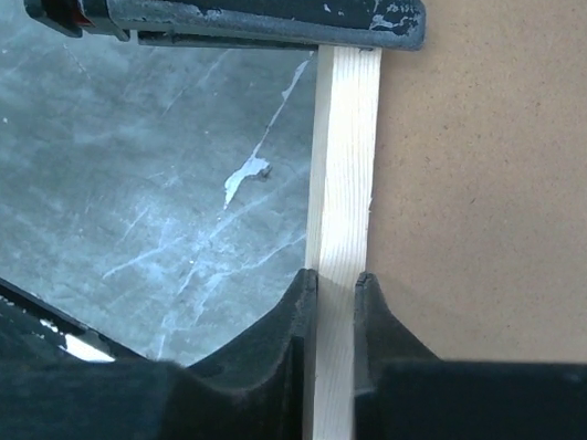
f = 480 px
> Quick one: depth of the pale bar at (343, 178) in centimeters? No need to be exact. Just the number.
15
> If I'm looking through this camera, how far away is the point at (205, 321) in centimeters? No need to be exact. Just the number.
28
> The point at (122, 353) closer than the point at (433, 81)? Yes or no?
No
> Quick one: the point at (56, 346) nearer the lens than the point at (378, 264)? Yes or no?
No
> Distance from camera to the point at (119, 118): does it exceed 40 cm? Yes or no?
No
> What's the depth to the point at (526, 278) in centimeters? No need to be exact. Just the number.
18
